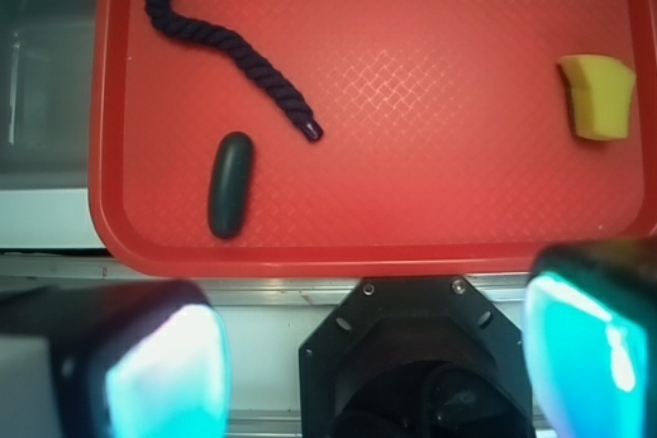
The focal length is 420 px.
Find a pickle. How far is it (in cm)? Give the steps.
Pixel: (231, 182)
Edge pixels: (222, 239), (237, 133)
Size in pixels = √((237 - 222)² + (239 - 133)²) = 107 px
Real size ≈ 7.6 cm
Depth = focal length · real size / size in pixels = 420 · 7.6 / 107 = 29.8 cm
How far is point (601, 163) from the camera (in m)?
0.319
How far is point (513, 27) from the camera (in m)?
0.326
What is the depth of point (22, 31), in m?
0.328
